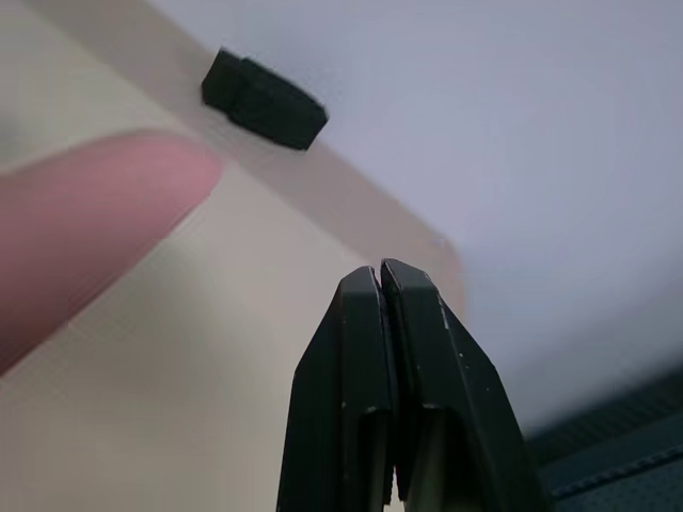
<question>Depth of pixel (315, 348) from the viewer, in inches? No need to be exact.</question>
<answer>roughly 3 in</answer>
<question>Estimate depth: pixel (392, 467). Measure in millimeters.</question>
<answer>roughly 64 mm</answer>
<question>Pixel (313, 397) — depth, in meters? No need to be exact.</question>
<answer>roughly 0.06 m</answer>
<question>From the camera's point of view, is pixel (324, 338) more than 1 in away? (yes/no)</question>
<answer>yes</answer>
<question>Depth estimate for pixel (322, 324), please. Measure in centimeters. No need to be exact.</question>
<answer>roughly 8 cm</answer>
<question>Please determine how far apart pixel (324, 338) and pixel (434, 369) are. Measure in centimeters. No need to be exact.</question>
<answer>roughly 2 cm</answer>
